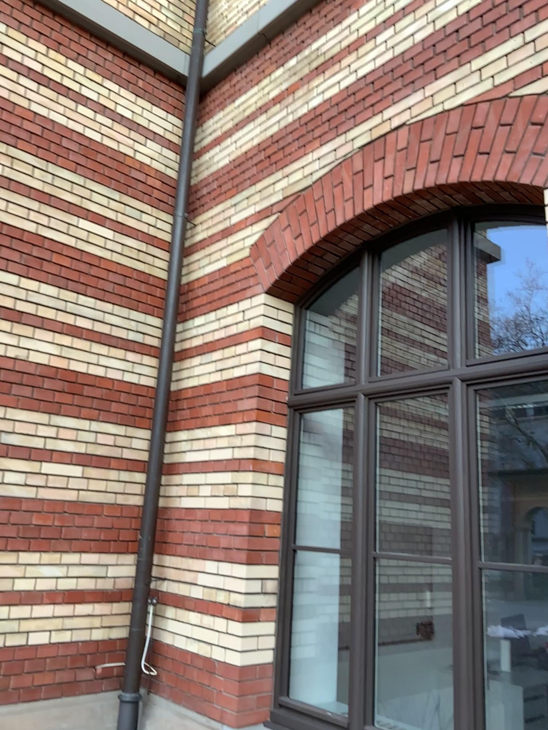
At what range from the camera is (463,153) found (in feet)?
9.21

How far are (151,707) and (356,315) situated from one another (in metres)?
2.50

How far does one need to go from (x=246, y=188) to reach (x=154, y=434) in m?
1.69

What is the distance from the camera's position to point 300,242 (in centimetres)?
356

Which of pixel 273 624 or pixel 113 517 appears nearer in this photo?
pixel 273 624

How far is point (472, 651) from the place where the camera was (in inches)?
103

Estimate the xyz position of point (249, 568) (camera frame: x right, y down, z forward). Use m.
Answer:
(-0.13, 1.09, 3.38)

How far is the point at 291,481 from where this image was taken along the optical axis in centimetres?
369

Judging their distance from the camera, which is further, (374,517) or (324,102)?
(324,102)

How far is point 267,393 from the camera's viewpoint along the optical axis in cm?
366

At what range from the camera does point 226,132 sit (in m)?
4.46

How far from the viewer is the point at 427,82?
306 cm

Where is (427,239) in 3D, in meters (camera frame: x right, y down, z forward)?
(0.82, -0.68, 3.38)

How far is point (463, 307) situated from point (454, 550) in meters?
1.09

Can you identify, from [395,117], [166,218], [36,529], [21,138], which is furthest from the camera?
[166,218]

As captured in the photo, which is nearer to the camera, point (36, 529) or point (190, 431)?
point (36, 529)

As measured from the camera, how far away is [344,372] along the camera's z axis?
3.90 m

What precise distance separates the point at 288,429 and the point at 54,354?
148cm

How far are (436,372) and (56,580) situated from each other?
95.1 inches

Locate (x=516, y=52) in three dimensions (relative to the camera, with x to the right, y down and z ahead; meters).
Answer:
(1.04, -1.34, 2.70)

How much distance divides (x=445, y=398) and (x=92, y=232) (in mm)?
2501

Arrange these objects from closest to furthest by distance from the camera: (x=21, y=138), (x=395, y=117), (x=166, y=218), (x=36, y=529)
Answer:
1. (x=395, y=117)
2. (x=36, y=529)
3. (x=21, y=138)
4. (x=166, y=218)

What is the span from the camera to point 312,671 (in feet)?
12.3
